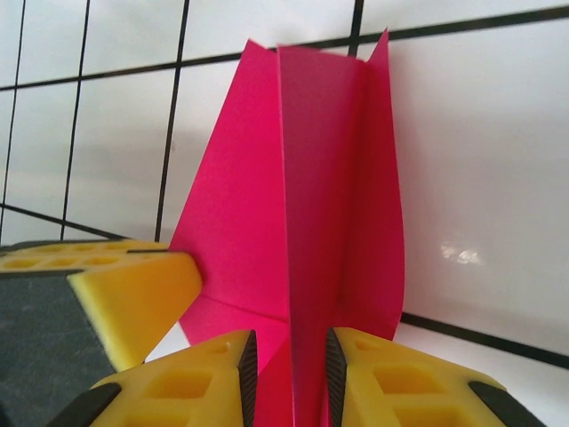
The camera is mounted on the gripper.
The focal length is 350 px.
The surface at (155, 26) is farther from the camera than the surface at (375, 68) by 0.07 m.
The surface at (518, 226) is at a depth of 0.11 m.
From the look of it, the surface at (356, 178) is 0.12 m from the camera.
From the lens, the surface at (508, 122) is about 0.11 m away.
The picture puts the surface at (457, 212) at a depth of 0.11 m.
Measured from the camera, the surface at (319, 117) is 0.10 m away.
